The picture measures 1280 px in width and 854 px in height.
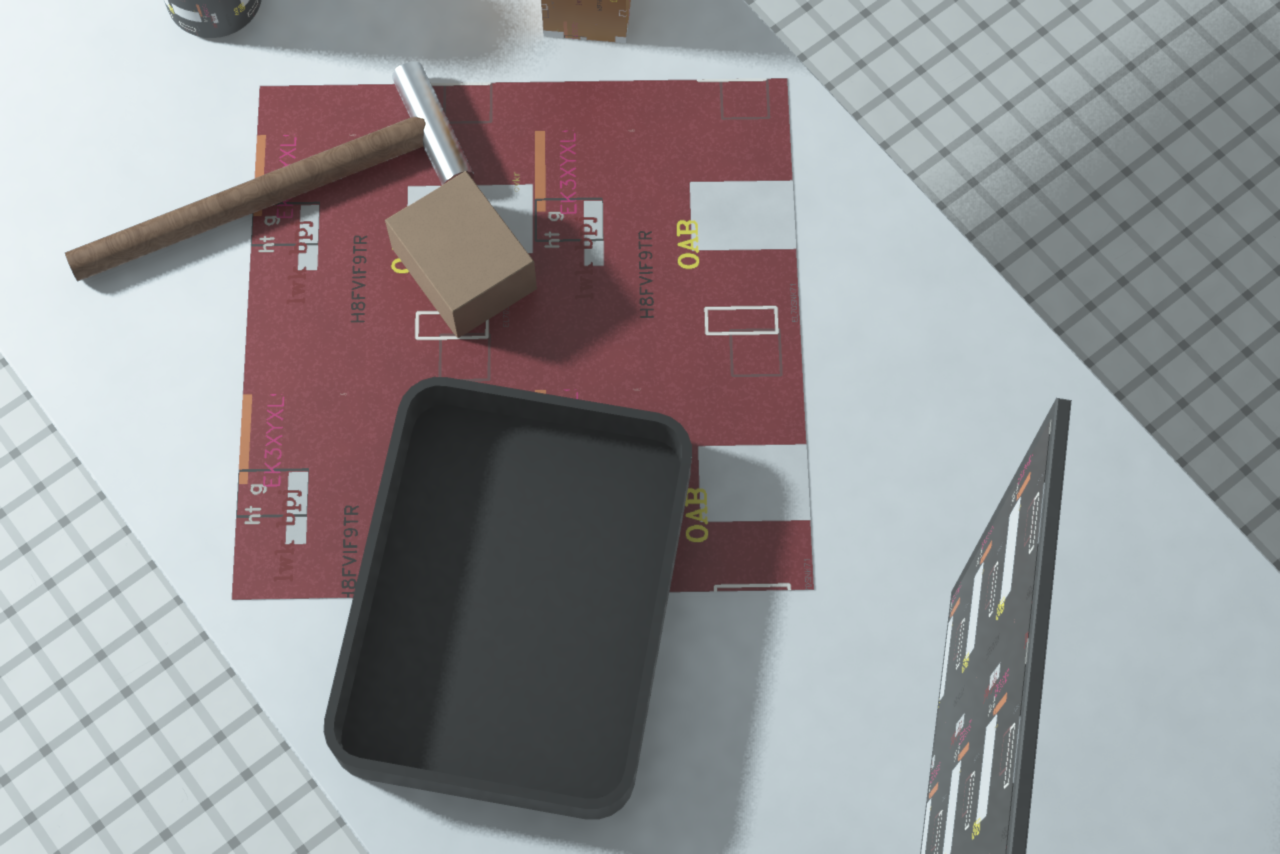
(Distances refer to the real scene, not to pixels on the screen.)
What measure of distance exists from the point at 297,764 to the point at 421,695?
2.207 ft

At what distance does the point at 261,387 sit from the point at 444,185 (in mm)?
212

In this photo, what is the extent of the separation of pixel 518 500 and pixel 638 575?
0.356 ft

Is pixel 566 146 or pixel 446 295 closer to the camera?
pixel 446 295

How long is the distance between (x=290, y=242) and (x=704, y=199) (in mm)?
333

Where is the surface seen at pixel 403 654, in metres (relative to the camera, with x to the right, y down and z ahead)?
(-0.174, 0.168, 1.475)

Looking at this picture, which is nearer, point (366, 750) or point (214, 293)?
point (366, 750)

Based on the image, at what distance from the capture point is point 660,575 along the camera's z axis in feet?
4.78

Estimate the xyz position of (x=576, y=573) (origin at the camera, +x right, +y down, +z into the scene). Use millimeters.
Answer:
(-47, 110, 1497)

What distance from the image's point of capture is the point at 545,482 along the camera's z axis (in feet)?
5.00

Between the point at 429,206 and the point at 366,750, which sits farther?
the point at 429,206

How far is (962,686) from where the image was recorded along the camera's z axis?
1215mm

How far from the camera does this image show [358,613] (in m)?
1.44

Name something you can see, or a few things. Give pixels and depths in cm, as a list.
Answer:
- tray (511,598): 149.0 cm

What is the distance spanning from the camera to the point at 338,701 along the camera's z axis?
1421 mm

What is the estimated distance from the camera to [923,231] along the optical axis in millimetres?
1604

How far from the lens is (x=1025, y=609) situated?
1013 mm

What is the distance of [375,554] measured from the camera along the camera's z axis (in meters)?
1.47
